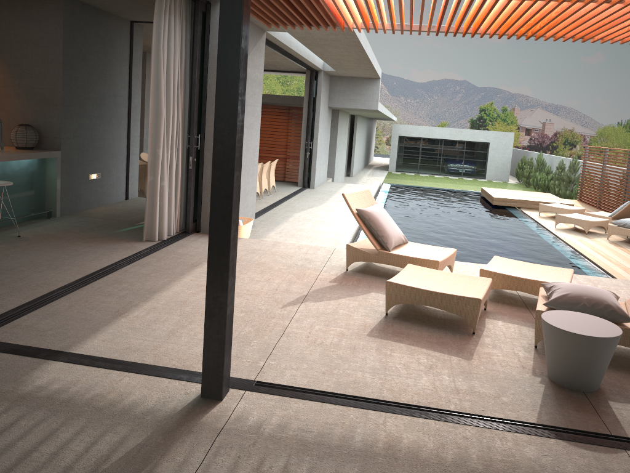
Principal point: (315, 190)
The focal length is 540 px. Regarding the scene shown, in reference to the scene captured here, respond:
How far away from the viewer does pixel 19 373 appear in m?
3.09

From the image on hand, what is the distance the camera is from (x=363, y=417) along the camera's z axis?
9.47 feet

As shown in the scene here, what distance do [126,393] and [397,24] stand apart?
18.4 ft

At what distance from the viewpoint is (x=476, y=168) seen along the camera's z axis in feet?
102

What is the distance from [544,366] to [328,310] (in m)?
1.70

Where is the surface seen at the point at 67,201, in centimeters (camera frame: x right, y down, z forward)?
(-346, 14, 762)

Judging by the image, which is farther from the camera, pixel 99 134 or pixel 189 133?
pixel 99 134

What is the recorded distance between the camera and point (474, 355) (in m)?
3.85

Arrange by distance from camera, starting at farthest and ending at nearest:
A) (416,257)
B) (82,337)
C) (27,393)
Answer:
1. (416,257)
2. (82,337)
3. (27,393)

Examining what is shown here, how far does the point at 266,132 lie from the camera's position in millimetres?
19914

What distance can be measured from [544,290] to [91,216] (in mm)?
5944

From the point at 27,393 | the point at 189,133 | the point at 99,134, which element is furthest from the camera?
the point at 99,134

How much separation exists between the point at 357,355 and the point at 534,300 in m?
2.41

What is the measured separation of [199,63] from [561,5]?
413 cm

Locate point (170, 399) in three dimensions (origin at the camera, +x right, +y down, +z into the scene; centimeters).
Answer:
(-78, 112, 293)

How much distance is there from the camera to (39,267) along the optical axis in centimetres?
510

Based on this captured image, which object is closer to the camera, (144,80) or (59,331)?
(59,331)

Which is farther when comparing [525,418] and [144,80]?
[144,80]

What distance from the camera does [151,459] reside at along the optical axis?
95.1 inches

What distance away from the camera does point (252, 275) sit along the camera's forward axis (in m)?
5.41

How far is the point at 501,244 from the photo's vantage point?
939 centimetres

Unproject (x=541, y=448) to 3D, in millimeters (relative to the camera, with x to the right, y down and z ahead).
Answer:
(1134, 1288, 2726)

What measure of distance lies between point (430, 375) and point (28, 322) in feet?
9.23
